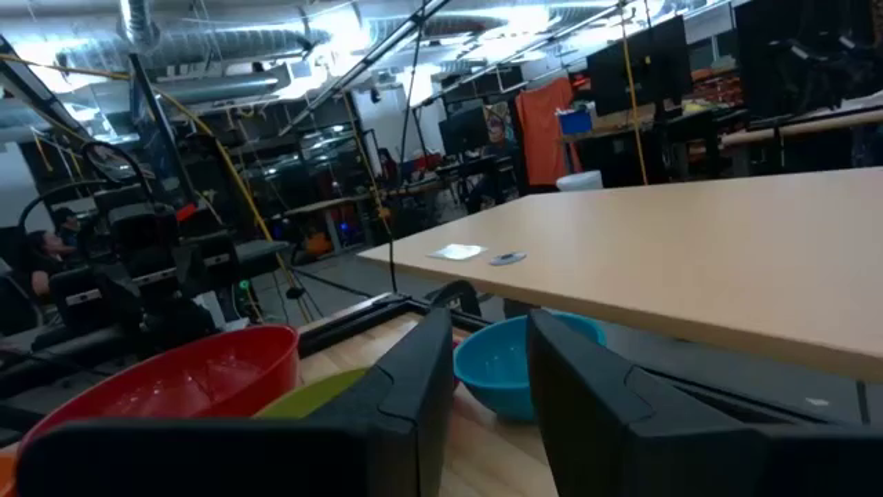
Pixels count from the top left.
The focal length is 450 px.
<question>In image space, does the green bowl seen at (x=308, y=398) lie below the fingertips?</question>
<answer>Yes.</answer>
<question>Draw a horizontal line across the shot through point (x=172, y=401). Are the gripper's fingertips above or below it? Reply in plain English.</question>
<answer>In the shot, the gripper's fingertips are above point (x=172, y=401).</answer>
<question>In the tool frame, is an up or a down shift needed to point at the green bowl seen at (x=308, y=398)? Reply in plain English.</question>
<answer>Move the gripper down.</answer>
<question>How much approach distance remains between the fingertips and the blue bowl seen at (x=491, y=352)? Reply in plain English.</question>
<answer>33.0 centimetres along the approach axis.</answer>
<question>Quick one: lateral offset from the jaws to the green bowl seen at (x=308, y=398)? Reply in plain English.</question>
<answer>Looks like 14.3 centimetres left.</answer>
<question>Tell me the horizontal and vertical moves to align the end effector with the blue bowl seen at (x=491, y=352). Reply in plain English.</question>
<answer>Adjust 4.1 centimetres right and 22.4 centimetres down.</answer>
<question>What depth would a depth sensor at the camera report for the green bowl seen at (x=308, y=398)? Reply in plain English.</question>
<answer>Roughly 43.1 centimetres from the viewpoint.</answer>
